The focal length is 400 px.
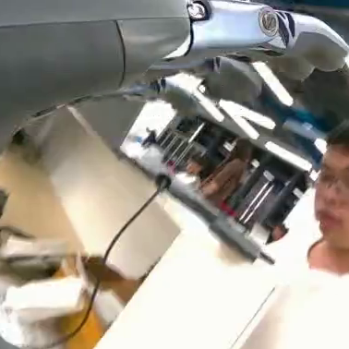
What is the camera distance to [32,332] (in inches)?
22.08

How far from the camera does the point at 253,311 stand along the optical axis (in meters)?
0.55

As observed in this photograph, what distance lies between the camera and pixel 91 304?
1.924 ft

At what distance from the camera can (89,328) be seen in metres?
0.56
